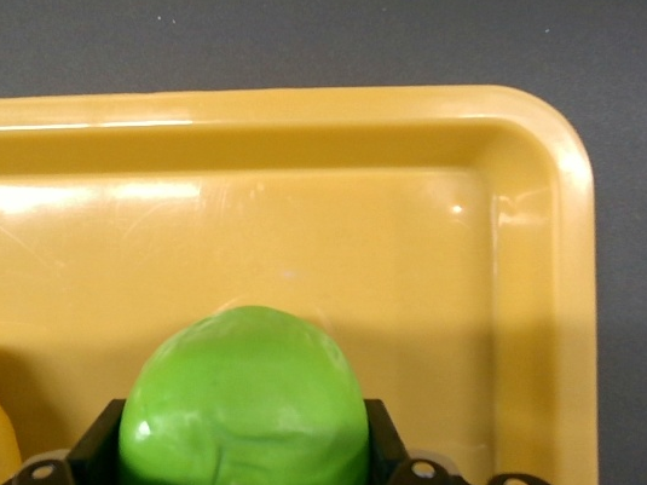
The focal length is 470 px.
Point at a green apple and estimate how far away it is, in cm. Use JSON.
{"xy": [244, 425], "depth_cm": 12.1}
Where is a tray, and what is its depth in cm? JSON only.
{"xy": [59, 231], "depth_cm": 19.9}
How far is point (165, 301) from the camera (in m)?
0.197
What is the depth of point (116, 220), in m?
0.198
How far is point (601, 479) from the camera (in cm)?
19.3
